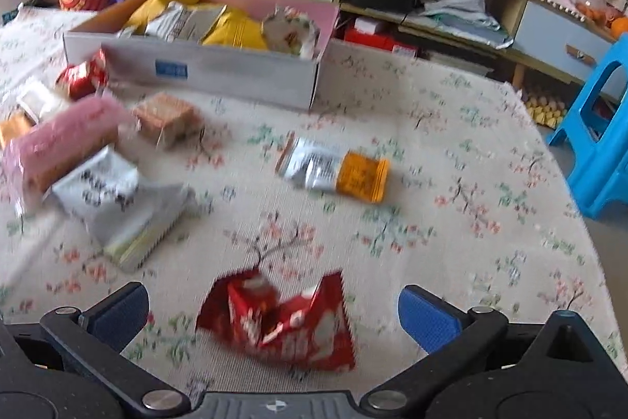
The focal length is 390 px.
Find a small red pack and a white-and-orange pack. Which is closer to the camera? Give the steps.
Small red pack: at (280, 321), depth ≈ 14.8 cm
White-and-orange pack: at (335, 168), depth ≈ 24.9 cm
Comparison: 14.8 < 24.9
Answer: small red pack
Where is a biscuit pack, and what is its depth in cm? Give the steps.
Pixel: (164, 113)
Edge pixels: (140, 131), (192, 105)
Size in pixels = √((192 - 140)² + (131 - 105)²) = 58 px
Real size ≈ 4.2 cm
Distance = focal length · real size / size in pixels = 390 · 4.2 / 58 = 28.2 cm
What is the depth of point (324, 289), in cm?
15.0
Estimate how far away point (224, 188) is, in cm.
24.2
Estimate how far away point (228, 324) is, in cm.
15.9
